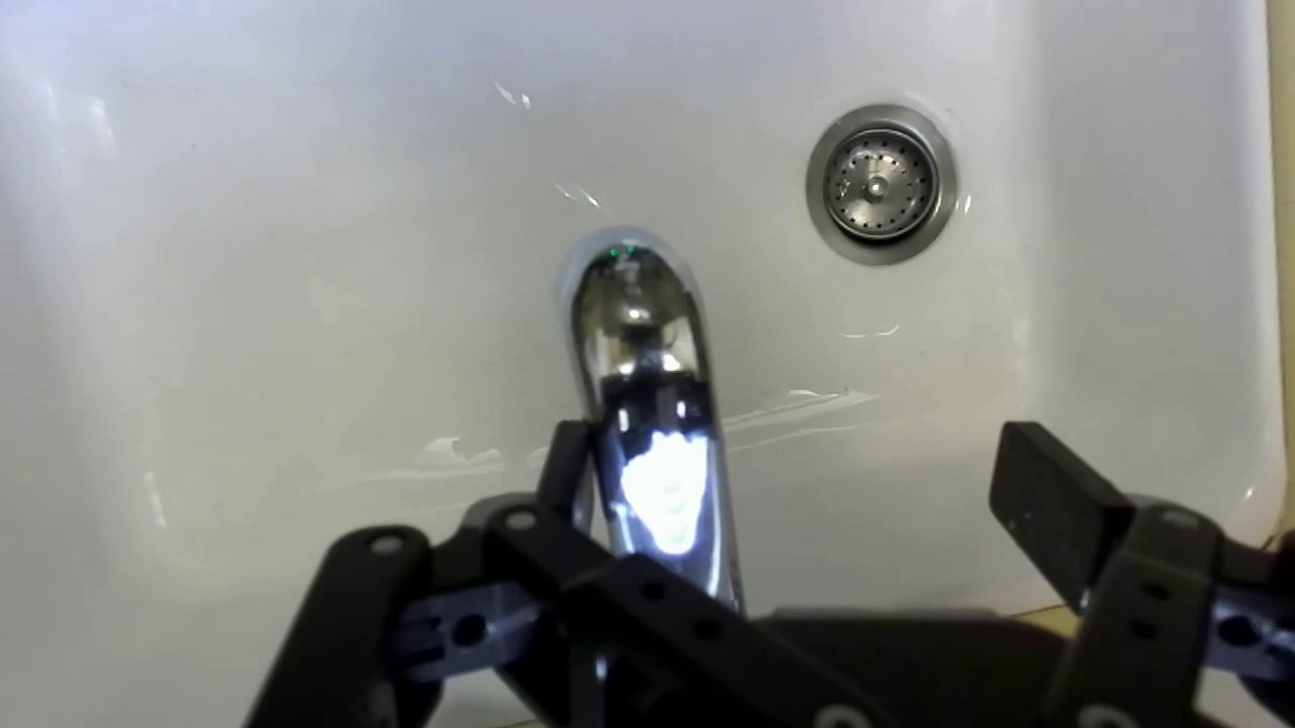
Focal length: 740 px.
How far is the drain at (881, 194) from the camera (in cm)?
50.6
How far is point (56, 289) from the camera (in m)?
0.456
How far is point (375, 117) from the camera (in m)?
0.474
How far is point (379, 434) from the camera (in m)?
0.498
